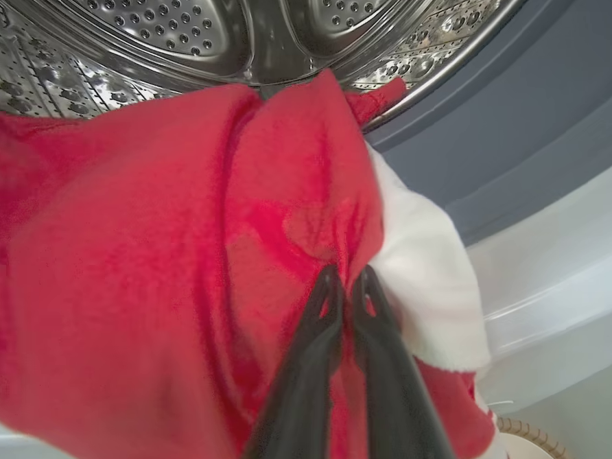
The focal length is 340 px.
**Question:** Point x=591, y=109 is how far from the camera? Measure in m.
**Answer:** 0.077 m.

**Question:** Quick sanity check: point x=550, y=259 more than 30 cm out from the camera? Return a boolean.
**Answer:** False

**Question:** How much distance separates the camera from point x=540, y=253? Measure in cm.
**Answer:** 12.8 cm.

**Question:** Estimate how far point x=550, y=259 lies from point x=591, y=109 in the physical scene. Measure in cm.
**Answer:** 7.6 cm.

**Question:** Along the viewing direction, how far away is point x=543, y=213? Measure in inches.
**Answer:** 4.4 in.

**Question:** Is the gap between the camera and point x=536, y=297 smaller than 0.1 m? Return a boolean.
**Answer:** False

